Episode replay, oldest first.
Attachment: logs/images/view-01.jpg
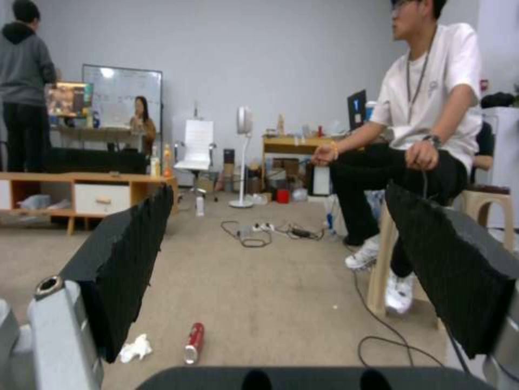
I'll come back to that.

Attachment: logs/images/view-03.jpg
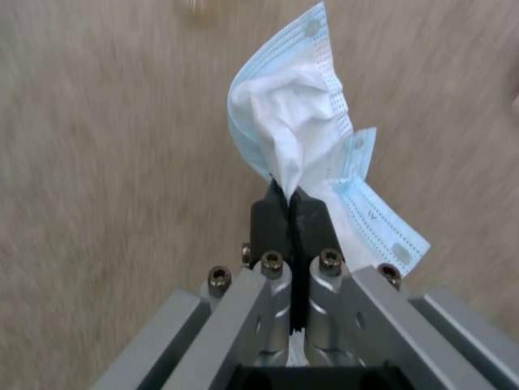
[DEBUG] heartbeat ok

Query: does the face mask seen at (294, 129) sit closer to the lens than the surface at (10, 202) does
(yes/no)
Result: yes
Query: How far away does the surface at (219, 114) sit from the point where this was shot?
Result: 19 cm
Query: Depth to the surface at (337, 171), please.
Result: 15 cm
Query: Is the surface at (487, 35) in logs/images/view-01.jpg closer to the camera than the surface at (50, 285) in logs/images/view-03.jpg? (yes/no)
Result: no
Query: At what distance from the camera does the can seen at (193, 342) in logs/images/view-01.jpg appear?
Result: 96 cm
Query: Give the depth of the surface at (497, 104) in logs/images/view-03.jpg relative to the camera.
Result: 21 cm
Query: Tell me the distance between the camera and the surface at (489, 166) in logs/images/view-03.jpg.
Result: 19 cm
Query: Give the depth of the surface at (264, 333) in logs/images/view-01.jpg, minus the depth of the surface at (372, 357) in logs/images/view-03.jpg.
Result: 104 cm
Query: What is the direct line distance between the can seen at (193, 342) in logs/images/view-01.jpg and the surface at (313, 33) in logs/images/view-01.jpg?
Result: 494 cm
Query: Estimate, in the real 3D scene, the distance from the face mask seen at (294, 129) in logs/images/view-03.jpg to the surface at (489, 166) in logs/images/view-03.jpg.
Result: 16 cm
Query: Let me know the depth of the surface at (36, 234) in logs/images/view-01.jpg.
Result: 213 cm
